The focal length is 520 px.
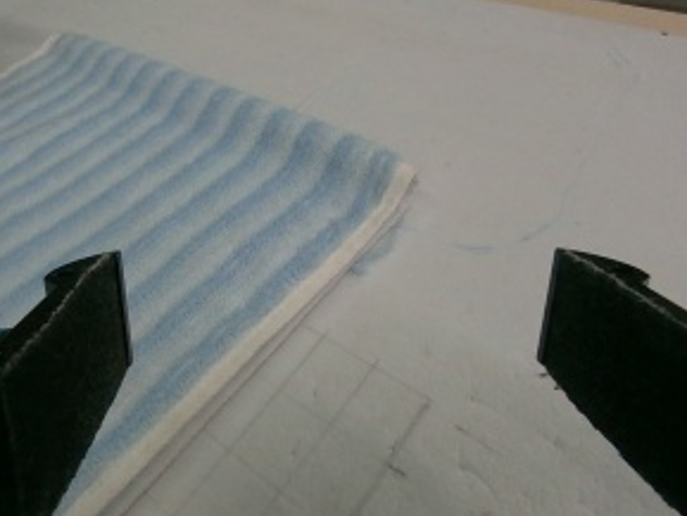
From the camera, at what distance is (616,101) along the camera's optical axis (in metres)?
0.260

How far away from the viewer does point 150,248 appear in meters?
0.202

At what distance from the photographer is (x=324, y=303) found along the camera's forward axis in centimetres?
18.4

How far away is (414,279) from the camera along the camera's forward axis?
191 millimetres

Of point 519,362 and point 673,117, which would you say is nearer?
point 519,362

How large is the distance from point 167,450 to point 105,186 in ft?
0.440

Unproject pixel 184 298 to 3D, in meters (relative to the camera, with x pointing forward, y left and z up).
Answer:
(0.185, 0.059, -0.015)

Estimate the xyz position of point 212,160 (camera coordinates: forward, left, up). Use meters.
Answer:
(0.240, 0.062, 0.046)

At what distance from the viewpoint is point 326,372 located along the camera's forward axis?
0.166 metres

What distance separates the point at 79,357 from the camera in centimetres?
7.9

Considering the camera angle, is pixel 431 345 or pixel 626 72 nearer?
pixel 431 345

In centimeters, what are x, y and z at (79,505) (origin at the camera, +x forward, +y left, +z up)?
(13.7, 7.4, -7.0)

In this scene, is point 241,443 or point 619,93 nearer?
point 241,443

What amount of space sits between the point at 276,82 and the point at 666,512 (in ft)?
0.809

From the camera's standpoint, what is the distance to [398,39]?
0.311m

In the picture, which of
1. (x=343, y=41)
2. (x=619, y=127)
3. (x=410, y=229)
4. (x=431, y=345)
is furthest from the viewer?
(x=343, y=41)

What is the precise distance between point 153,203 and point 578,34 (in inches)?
9.86

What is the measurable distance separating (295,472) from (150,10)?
0.343 m

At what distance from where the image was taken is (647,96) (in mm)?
262

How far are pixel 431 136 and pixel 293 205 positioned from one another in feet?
0.250

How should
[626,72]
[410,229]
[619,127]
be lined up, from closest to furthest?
[410,229] < [619,127] < [626,72]

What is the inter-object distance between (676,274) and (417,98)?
139mm

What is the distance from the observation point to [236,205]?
0.219 meters
